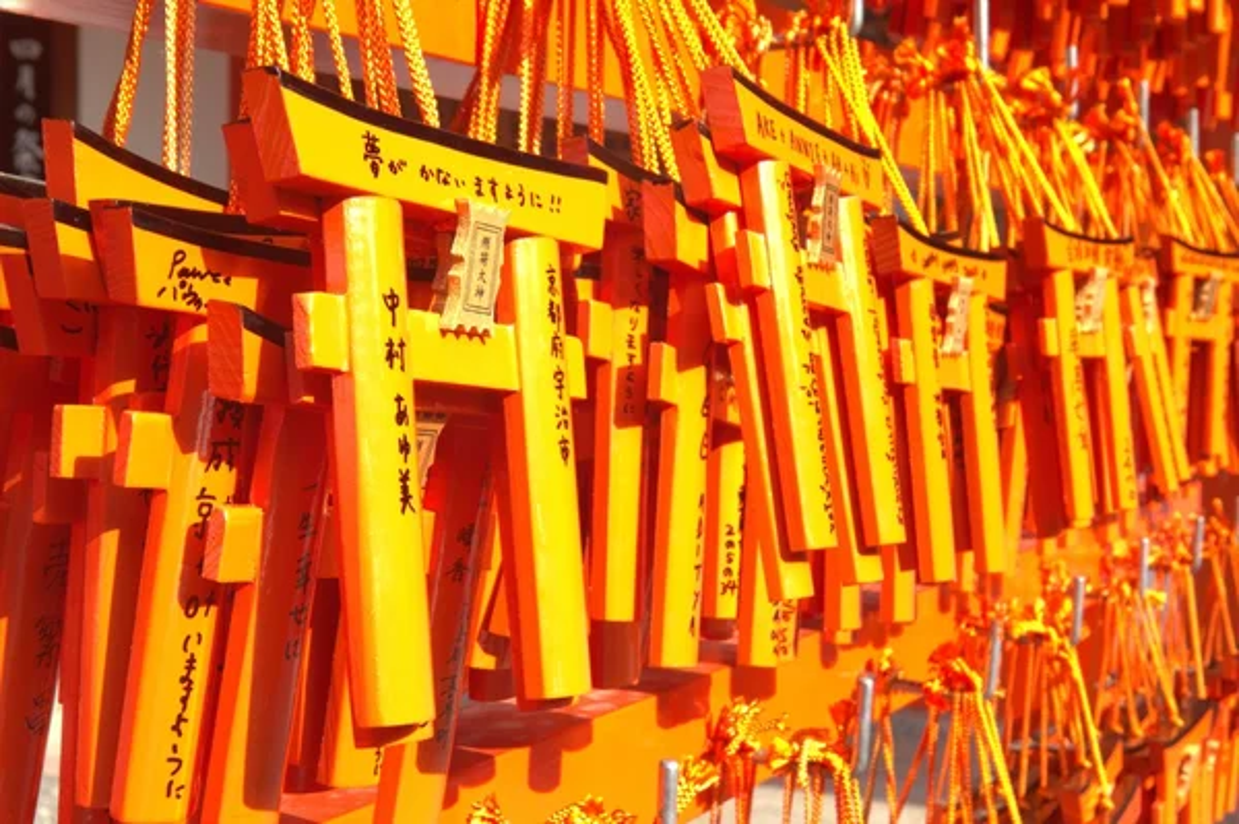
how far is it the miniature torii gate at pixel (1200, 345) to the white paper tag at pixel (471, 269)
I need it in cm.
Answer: 89
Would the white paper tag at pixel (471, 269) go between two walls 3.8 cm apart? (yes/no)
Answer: yes
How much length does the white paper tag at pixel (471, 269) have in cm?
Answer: 4
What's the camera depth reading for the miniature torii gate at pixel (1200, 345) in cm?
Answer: 160
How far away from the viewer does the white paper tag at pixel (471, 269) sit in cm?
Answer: 81
